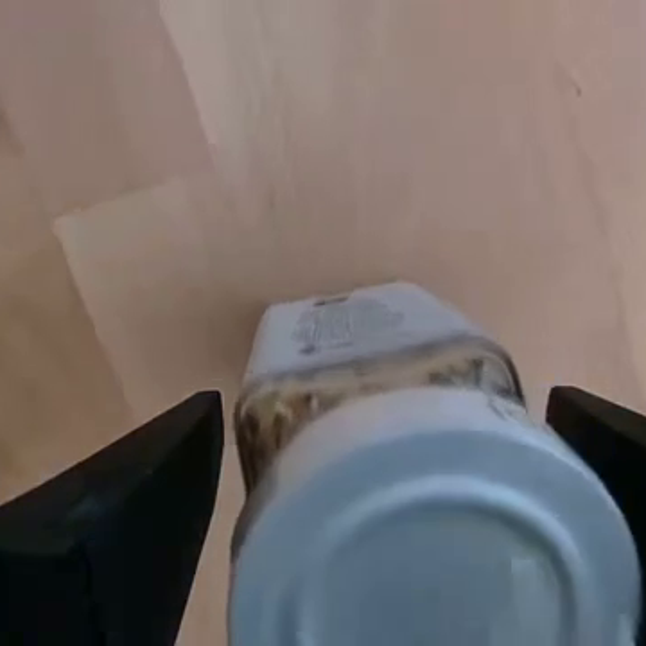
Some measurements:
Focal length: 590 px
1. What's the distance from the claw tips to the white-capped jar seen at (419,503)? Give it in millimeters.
approximately 48 mm
